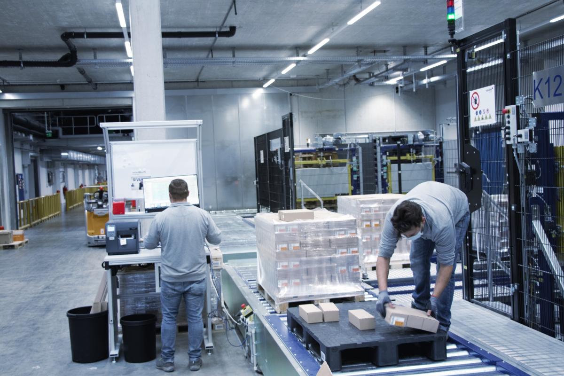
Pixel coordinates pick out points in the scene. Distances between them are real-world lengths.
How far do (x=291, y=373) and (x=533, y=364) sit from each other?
1.64 meters

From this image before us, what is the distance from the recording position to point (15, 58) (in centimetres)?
1509

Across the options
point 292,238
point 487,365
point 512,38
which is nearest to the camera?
point 487,365

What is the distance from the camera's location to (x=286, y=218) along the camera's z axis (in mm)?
5574

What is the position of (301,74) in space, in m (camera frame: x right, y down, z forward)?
(0.72, -4.25, 19.50)

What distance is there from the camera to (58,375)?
16.9 ft

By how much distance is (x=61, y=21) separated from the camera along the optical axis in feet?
39.1

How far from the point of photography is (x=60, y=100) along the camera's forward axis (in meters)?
17.6

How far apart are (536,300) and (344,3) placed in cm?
866

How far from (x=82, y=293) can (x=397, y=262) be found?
5.22 meters

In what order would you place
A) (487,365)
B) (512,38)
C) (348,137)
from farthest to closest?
(348,137) → (512,38) → (487,365)

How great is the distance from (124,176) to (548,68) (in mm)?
4595

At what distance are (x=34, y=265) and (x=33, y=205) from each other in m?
10.4

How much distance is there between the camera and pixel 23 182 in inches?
874

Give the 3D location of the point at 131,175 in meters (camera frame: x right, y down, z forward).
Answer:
(-1.81, -0.15, 6.23)

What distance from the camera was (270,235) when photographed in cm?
556

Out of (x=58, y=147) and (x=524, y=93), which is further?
(x=58, y=147)

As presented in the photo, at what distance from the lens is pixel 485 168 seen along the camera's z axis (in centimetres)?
527

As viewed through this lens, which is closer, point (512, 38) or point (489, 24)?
point (512, 38)

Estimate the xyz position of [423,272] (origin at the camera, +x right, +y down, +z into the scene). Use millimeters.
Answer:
(1133, 678, 4145)

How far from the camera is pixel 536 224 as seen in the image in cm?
451

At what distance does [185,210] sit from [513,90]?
3.18 metres

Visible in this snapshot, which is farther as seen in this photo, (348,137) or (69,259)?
(348,137)
